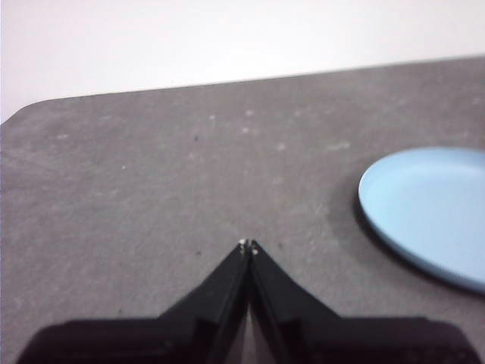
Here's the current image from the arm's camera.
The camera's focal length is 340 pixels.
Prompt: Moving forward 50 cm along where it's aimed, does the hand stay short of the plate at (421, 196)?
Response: No

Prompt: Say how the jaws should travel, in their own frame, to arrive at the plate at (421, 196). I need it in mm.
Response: Right: 176 mm / down: 65 mm / forward: 209 mm

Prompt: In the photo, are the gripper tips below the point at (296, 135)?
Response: Yes

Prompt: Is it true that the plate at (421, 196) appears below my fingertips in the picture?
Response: No

